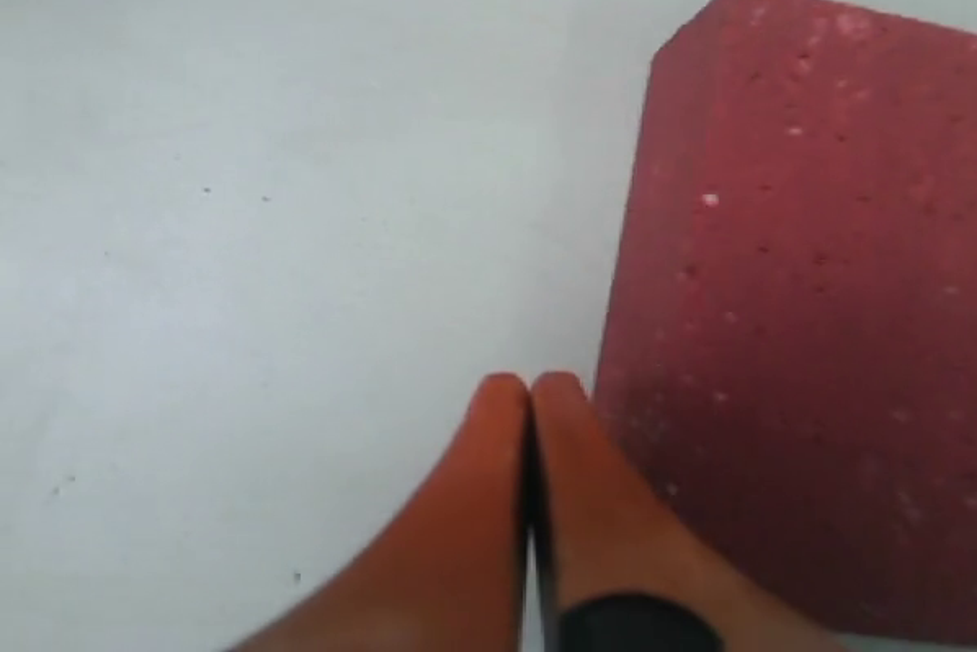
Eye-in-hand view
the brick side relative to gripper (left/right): right
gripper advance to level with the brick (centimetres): 3.2
